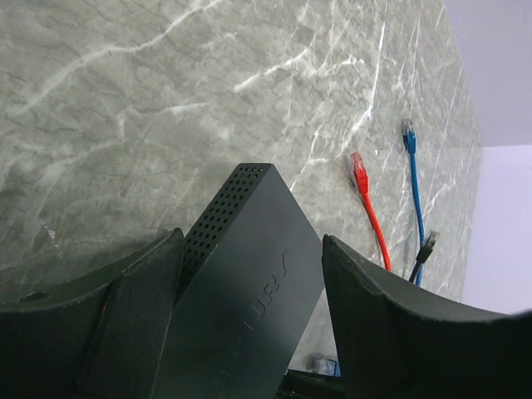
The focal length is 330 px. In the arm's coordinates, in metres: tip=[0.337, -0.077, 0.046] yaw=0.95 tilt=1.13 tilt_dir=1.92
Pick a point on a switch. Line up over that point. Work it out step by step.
Switch: at (249, 283)
Spot straight below the gripper: (236, 237)
Gap right in the picture ≈ 0.007 m
Gap up in the picture ≈ -0.023 m
Picture right, in the arm's axes = (cos(yaw), sin(yaw)) = (cos(0.95), sin(0.95)) = (0.582, 0.813)
Picture up, in the arm's axes = (-sin(yaw), cos(yaw)) = (-0.813, 0.582)
Move = gap right · picture right + gap up · picture up = 0.007 · (0.582, 0.813) + (-0.023) · (-0.813, 0.582) = (0.023, -0.008) m
Target = tip + move = (0.337, -0.077) + (0.023, -0.008) = (0.360, -0.085) m
Distance to move = √(0.023² + (-0.008)²) = 0.024 m
Lined up before moving (within 0.02 m)? 0.024 ≥ 0.02, so no
